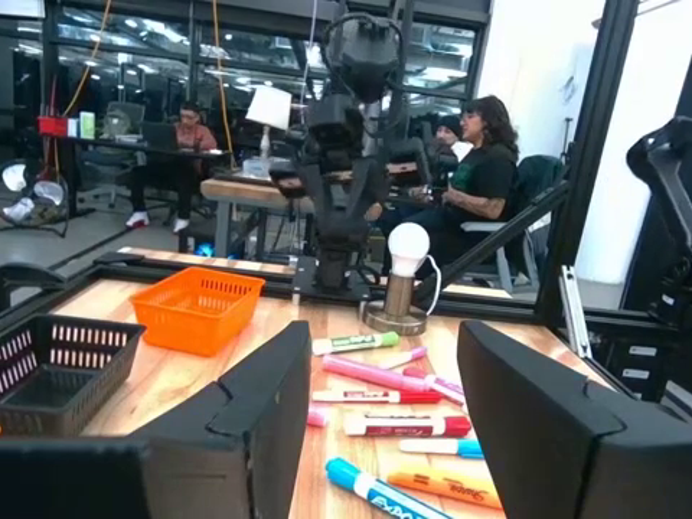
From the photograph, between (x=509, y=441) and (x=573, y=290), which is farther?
(x=573, y=290)

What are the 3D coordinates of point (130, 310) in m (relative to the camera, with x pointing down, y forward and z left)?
(0.069, 0.627, 0.291)

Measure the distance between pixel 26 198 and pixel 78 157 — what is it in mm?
558

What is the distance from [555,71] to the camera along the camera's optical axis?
13.548 feet

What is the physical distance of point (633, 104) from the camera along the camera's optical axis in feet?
10.731

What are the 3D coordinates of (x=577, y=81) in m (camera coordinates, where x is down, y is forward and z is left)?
(-1.556, 4.065, -2.021)

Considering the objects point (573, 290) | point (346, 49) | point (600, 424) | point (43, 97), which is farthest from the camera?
point (43, 97)

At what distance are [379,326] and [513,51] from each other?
4.337m

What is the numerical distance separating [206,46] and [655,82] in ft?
11.505

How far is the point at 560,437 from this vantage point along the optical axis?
66 millimetres

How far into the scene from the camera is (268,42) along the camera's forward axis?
13.528 ft

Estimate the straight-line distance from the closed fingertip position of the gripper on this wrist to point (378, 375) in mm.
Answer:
424

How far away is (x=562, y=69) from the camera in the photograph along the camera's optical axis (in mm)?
4108

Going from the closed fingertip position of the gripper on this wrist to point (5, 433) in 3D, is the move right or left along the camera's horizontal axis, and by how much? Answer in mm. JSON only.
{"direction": "left", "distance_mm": 253}

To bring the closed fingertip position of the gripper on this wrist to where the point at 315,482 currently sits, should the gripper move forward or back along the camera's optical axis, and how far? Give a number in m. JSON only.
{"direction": "forward", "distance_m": 0.251}

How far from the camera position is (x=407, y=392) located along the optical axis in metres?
0.496

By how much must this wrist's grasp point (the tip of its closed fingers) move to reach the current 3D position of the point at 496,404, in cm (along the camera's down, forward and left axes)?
(0.7, -2.4, -1.8)

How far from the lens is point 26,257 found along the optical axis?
326.5 centimetres

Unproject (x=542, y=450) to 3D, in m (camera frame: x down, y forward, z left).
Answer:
(0.029, 0.071, -0.030)

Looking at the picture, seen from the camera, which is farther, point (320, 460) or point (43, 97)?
point (43, 97)

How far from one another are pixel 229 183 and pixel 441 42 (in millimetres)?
3265

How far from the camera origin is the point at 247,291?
65.2cm

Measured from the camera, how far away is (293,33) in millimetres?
4135

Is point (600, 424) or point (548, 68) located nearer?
point (600, 424)

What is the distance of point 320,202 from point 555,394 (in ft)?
1.660

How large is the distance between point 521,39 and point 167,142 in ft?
10.559

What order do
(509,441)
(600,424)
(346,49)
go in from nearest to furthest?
(600,424) → (509,441) → (346,49)
